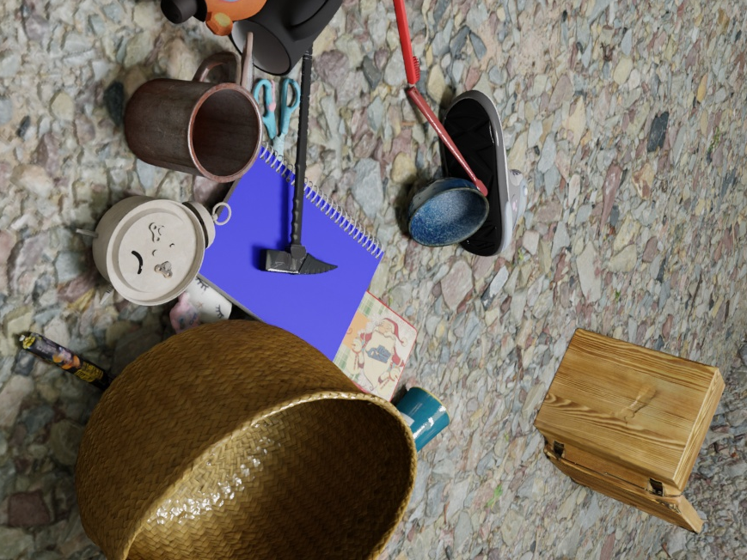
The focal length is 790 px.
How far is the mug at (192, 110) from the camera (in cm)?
74.7
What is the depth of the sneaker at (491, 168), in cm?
117.6
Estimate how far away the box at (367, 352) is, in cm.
95.8
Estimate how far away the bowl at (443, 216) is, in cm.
110.2
